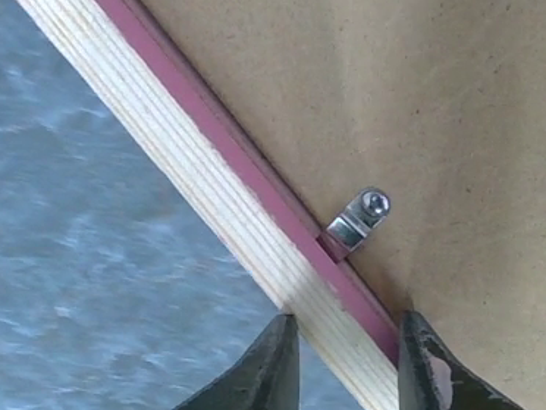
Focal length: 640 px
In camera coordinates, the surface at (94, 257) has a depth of 0.192 m.
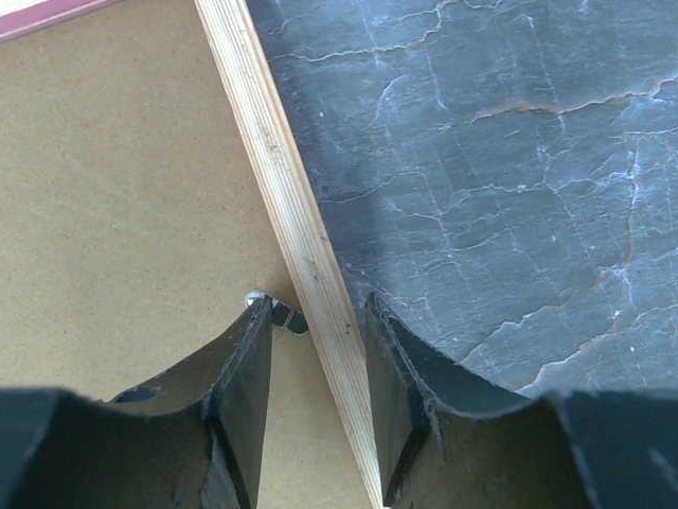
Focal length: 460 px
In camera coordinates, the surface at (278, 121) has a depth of 0.151 m.
